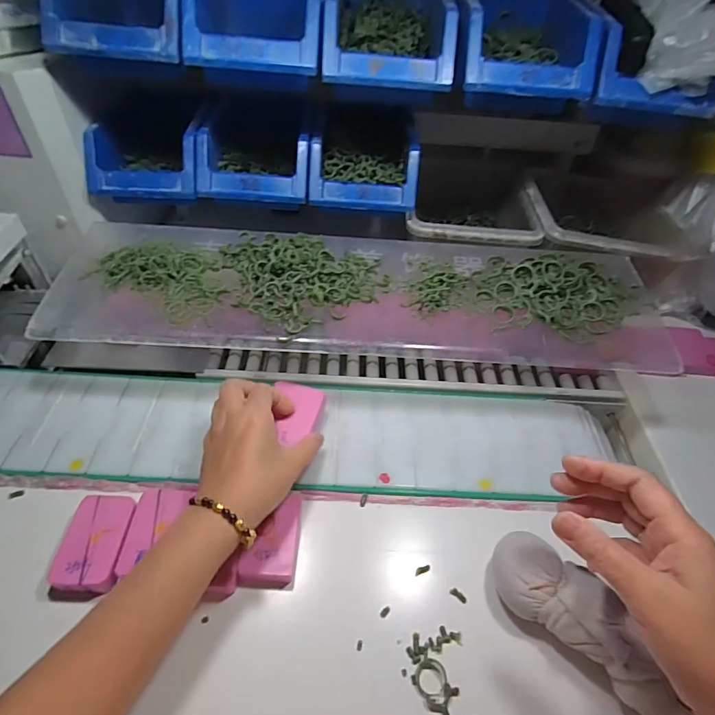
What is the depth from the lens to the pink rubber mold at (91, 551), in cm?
36.2
